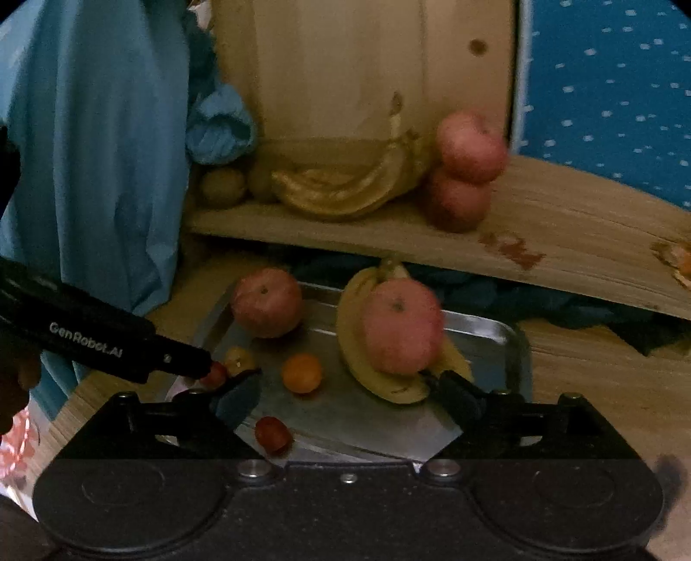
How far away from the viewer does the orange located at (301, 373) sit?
0.249 m.

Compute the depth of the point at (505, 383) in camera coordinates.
0.251 m.

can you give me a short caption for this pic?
black grippers reach toward assorted fruit on a tray below a wooden shelf.

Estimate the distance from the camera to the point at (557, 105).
0.235 m.

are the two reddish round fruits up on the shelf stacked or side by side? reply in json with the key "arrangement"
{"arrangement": "stacked"}

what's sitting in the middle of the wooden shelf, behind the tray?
a bunch of bananas

